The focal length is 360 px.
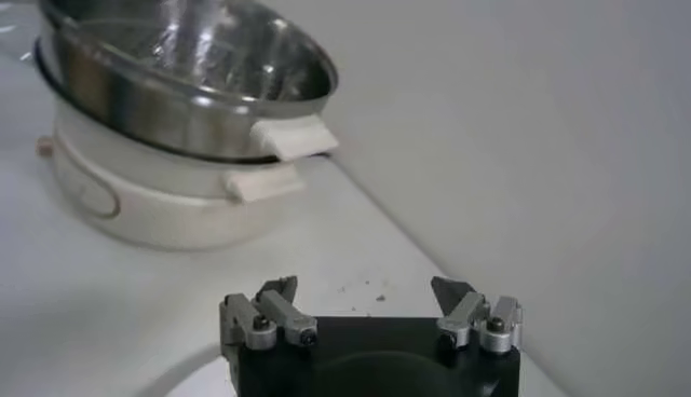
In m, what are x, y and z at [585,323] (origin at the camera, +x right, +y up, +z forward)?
(0.326, -0.166, 0.489)

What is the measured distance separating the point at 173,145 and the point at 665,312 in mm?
579

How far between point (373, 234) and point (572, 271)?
11.27 inches

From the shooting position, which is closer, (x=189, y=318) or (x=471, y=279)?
(x=189, y=318)

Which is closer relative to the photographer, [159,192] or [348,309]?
[159,192]

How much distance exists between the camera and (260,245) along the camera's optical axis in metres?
0.473

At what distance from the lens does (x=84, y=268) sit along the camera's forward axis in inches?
14.19

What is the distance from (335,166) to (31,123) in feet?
1.476

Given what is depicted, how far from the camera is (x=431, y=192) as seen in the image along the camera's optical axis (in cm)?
59.4

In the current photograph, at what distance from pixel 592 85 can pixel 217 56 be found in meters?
0.471

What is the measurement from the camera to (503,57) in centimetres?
47.8

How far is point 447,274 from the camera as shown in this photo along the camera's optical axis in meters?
0.590

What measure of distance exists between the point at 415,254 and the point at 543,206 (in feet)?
0.667

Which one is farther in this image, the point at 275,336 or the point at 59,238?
the point at 59,238

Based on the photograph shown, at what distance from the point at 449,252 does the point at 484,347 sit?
0.459 m

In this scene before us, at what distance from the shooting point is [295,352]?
0.144 meters

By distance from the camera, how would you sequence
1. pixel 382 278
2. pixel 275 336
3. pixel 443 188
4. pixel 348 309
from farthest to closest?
pixel 443 188 > pixel 382 278 > pixel 348 309 > pixel 275 336

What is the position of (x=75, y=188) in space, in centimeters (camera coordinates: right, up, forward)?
(-28.6, 1.5, 37.0)

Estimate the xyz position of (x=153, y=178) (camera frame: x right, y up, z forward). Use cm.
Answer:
(-18.6, 2.3, 33.9)

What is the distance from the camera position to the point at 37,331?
305 mm

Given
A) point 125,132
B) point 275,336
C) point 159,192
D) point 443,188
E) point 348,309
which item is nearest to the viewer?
point 275,336

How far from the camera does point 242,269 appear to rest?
43.5 cm

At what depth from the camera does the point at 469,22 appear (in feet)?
1.626
